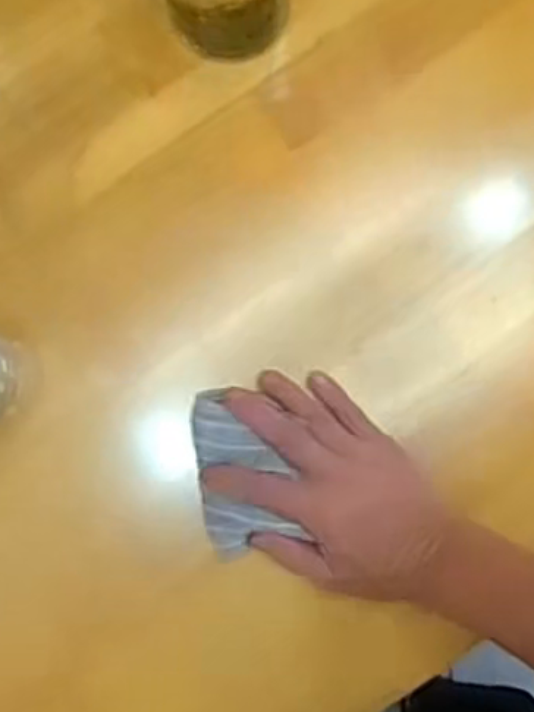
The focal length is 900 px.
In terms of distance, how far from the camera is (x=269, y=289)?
1.977ft

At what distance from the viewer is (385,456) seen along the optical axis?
0.54 m

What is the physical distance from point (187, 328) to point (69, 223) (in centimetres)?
10.3

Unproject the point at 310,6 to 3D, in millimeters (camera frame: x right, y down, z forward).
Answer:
(29, -231, 603)

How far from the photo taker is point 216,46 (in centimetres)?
59.8

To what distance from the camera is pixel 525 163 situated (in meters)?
0.60

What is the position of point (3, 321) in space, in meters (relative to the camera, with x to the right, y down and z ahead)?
(-0.172, -0.022, 0.593)

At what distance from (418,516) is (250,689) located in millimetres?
167

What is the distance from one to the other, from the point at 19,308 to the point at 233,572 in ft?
0.74

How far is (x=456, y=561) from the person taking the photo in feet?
1.68

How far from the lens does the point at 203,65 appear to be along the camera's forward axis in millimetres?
602

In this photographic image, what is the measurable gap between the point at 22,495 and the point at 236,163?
0.26m

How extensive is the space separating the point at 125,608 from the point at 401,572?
0.19 metres

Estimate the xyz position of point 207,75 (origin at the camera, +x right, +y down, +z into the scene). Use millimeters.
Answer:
(-39, -185, 602)

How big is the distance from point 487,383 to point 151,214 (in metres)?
0.25

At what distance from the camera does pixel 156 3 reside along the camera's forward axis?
605 mm

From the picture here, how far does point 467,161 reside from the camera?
1.992ft

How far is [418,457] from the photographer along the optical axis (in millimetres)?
582
